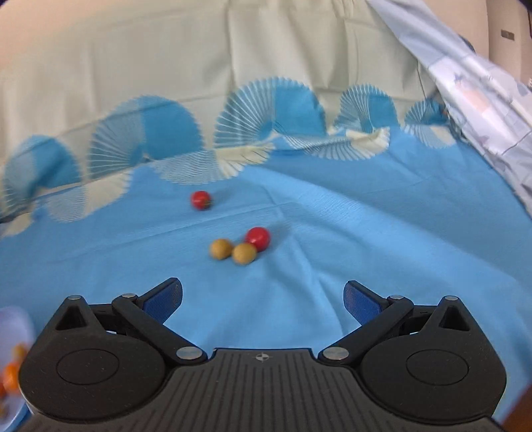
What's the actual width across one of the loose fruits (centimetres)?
3.0 centimeters

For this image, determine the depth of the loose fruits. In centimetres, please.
Depth: 28.7 centimeters.

